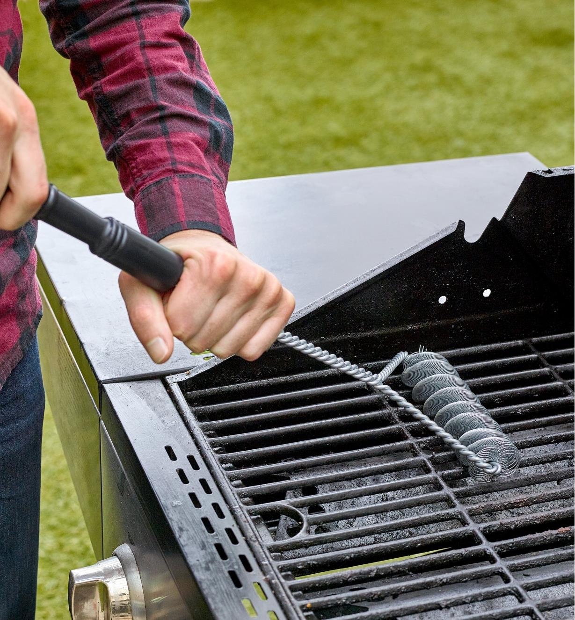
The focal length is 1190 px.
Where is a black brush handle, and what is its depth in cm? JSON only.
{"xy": [112, 241], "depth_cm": 72.4}
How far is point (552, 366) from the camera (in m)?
0.995
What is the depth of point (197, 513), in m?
0.794
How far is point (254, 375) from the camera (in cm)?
95.6
